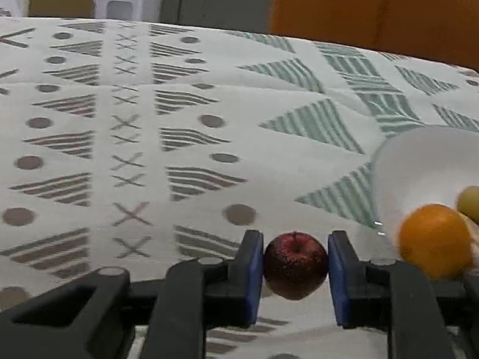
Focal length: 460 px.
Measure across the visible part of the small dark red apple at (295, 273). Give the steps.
True span ≈ 2.1 cm
Opposite edges: (295, 231), (295, 299)
Span in pixels = 299 - 231 = 68 px
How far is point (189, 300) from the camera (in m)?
0.082
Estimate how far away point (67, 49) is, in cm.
36.4
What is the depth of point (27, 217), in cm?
20.6
